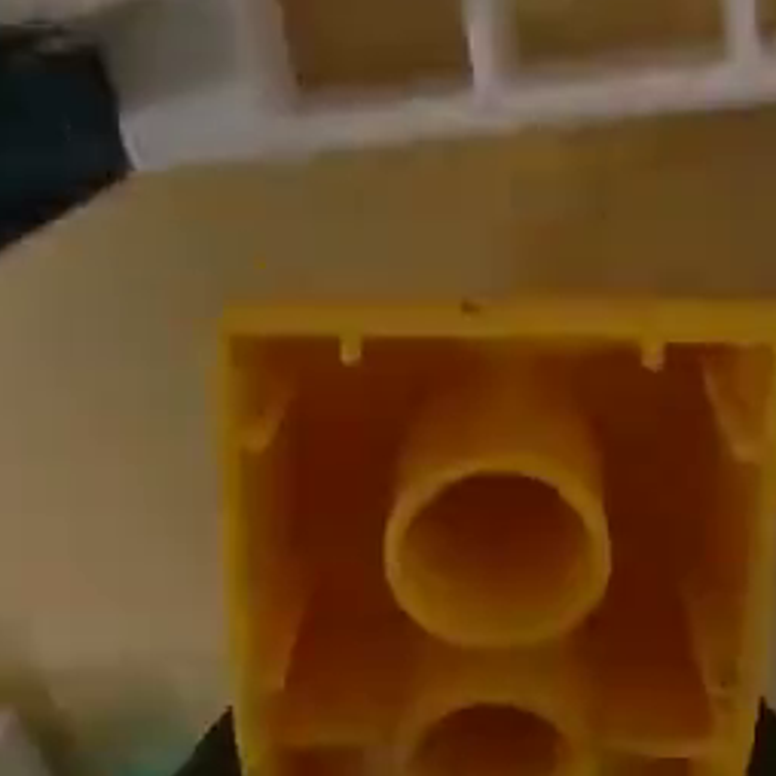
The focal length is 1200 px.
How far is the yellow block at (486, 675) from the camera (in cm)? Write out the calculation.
True size ≈ 3.1 cm
Opposite edges: (233, 675), (762, 675)
Size in the image = 762 − 233 = 529 px
Distance from the camera = focal length × true size ÷ size in the image = 1200 × 3.1 ÷ 529 = 7.0 cm
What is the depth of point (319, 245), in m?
0.099
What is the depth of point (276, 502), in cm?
7.4
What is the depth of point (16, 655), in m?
0.118
